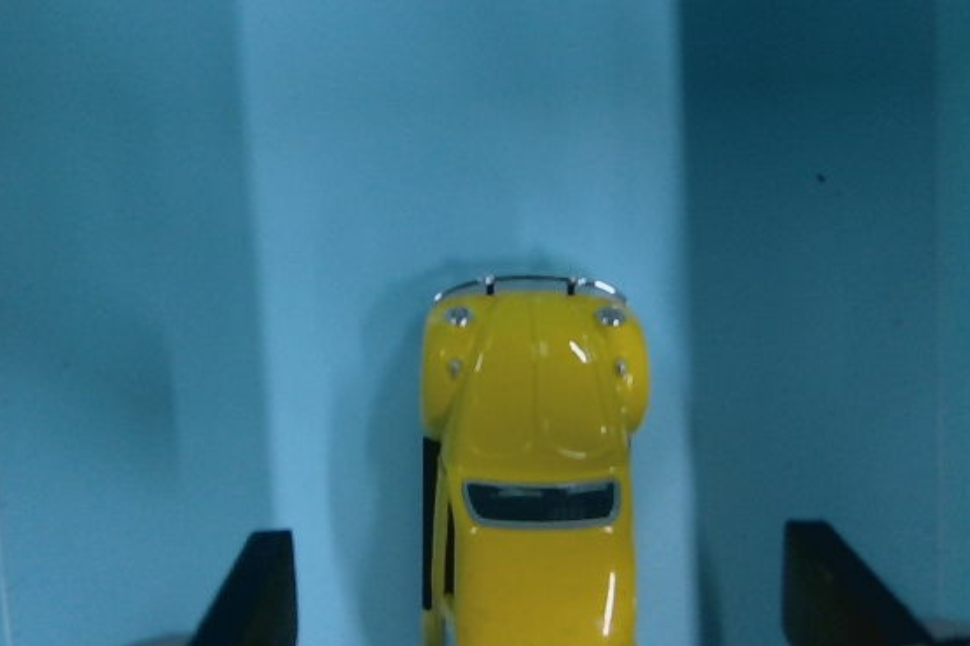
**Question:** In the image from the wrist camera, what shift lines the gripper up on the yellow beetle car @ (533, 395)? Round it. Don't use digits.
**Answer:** left zero centimetres, up three centimetres

